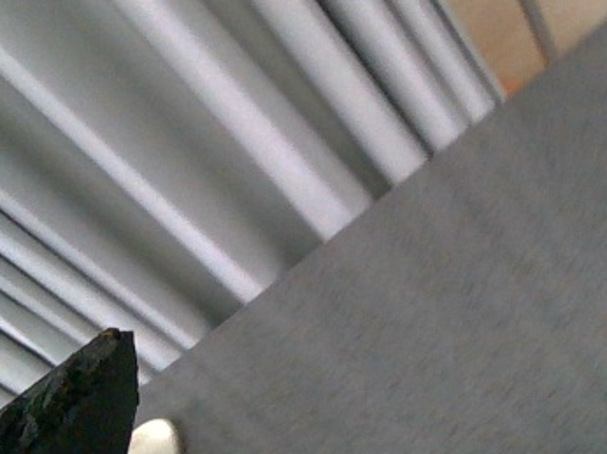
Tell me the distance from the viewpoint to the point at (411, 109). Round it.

about 23 inches

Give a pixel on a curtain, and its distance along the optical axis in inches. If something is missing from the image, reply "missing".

(48, 28), 20 inches

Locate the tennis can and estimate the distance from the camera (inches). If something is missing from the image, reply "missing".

missing

